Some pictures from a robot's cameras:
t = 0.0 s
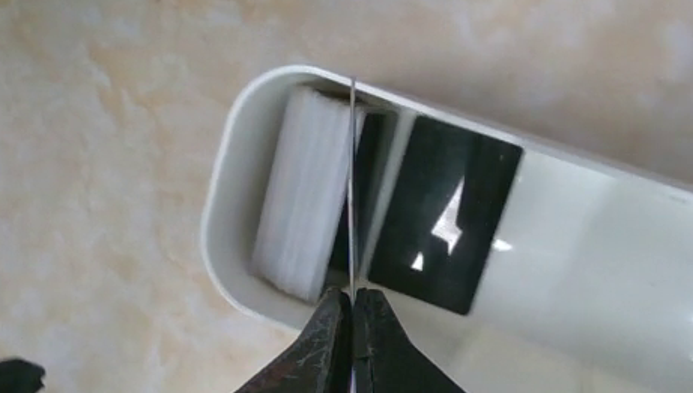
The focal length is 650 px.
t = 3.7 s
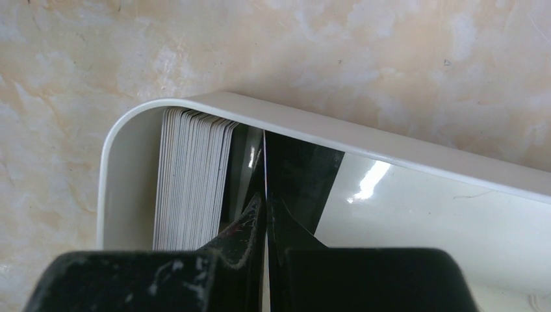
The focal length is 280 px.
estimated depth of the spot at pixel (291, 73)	17.4 centimetres
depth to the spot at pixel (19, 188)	20.7 centimetres
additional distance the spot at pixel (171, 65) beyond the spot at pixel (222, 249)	10.0 centimetres
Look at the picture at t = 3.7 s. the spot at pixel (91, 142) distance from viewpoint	19.4 centimetres
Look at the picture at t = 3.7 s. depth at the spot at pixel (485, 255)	20.0 centimetres
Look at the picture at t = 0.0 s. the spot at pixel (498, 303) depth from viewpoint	30.7 centimetres
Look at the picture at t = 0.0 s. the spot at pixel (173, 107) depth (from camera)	35.9 centimetres
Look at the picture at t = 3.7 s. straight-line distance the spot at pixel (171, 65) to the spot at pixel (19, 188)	15.2 centimetres
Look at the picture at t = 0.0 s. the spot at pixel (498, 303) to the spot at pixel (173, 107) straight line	20.0 centimetres
